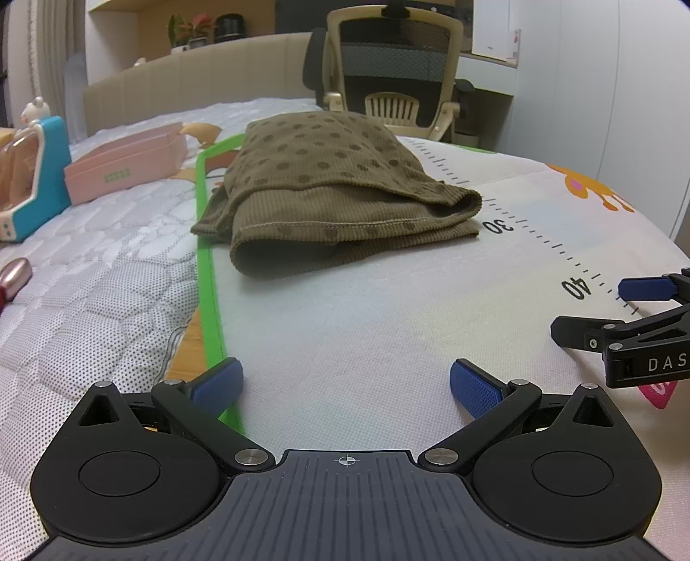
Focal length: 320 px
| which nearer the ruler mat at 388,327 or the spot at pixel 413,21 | The ruler mat at 388,327. |
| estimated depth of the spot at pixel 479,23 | 111.2 cm. |
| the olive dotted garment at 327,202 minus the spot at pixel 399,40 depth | -63.2 cm. |
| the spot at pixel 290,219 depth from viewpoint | 20.3 cm. |
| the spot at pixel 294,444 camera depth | 12.4 cm. |
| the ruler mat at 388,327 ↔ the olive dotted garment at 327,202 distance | 9.7 cm. |
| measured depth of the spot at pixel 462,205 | 27.3 cm. |
